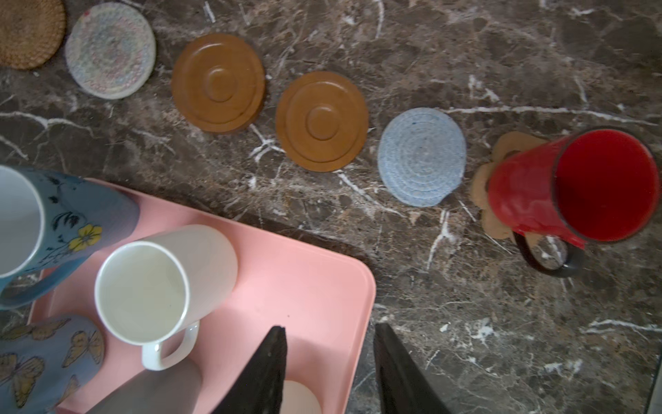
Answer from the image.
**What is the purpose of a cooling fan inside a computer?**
A cooling fan moves air through the computer to carry heat away from its components.

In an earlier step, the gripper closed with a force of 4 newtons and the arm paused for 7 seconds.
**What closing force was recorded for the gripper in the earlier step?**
The recorded closing force of the gripper was 4 newtons.

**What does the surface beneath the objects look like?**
The surface is dark brown with pale veins, resembling marble.

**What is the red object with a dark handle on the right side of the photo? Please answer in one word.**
Mug

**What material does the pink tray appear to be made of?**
The pink tray appears to be made of plastic.

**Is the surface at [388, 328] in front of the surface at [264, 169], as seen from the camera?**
Yes.

